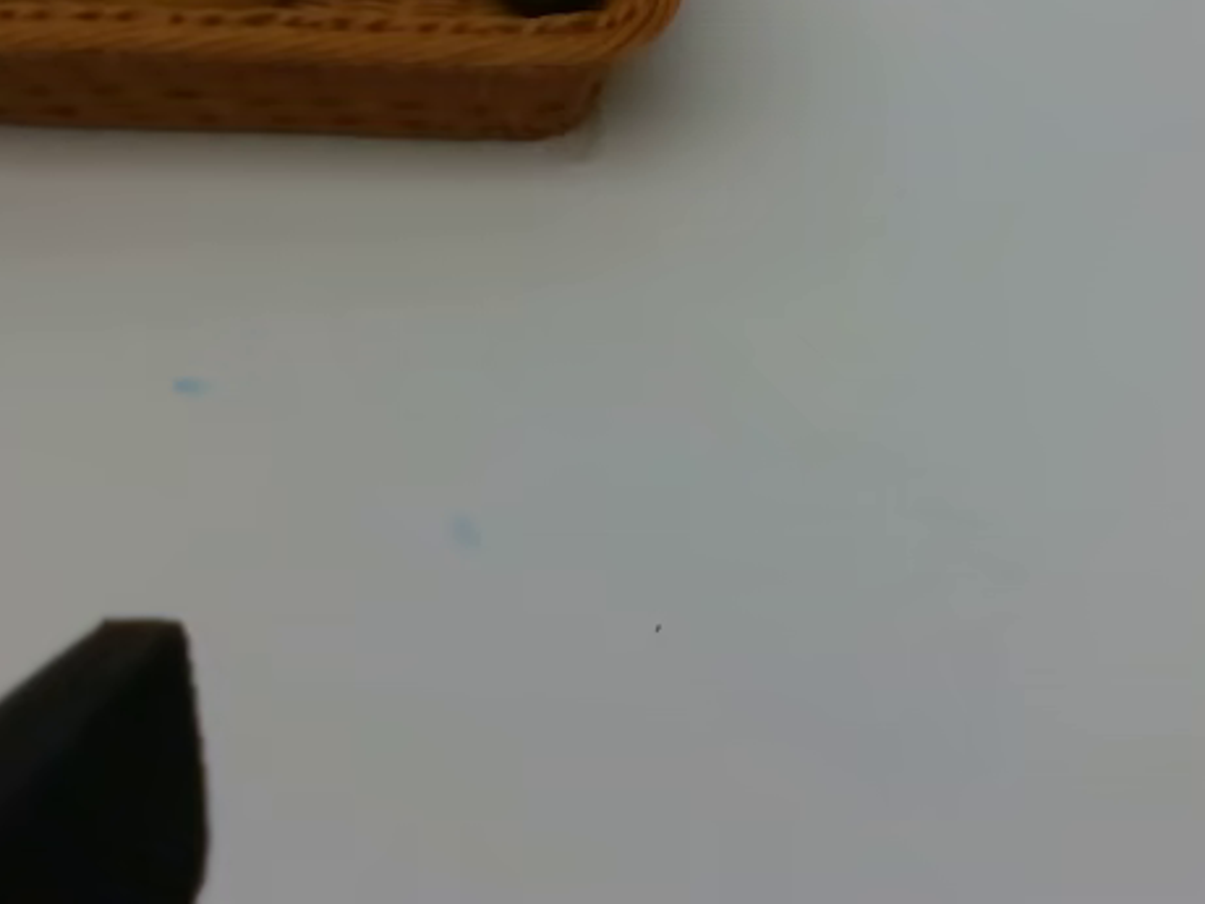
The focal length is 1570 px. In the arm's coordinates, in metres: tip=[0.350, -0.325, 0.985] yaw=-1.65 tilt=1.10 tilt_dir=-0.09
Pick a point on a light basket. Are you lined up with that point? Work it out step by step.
Light basket: at (275, 82)
Going straight down, the gripper lands: below the picture
Offset right in the picture ≈ -0.133 m
Offset up in the picture ≈ 0.335 m
Picture right, in the arm's axes = (cos(yaw), sin(yaw)) = (cos(-1.65), sin(-1.65)) = (-0.079, -0.997)
Picture up, in the arm's axes = (-sin(yaw), cos(yaw)) = (0.997, -0.079)
Move = offset right × picture right + offset up × picture up = -0.133 × (-0.079, -0.997) + 0.335 × (0.997, -0.079) = (0.345, 0.106) m
New position = tip + move = (0.350, -0.325) + (0.345, 0.106) = (0.695, -0.219) m
Distance to move = √(0.345² + 0.106²) = 0.361 m
Lined up (within 0.02 m)? 0.361 ≥ 0.02, so no
